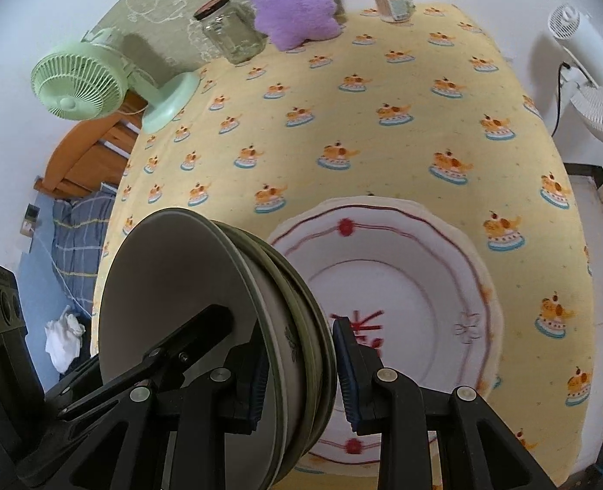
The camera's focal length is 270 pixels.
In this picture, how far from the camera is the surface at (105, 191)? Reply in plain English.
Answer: Maybe 894 mm.
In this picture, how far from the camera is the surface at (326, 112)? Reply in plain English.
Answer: Maybe 286 mm.
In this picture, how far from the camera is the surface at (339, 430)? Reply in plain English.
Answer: Maybe 145 mm.
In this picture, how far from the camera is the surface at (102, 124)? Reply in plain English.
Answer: Maybe 578 mm.
